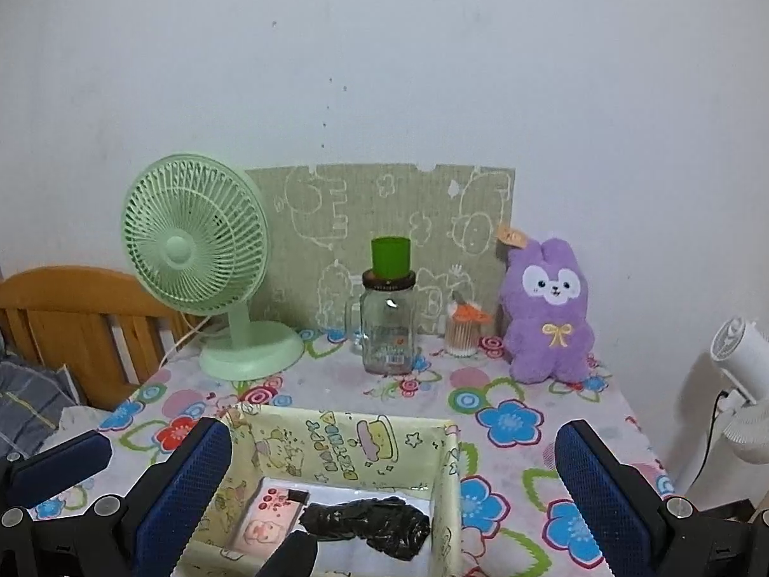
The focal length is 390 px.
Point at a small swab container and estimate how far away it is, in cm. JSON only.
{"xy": [462, 332], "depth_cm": 58.0}
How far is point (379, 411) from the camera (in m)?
0.48
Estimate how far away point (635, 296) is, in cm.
60.8
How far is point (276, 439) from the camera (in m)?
0.33
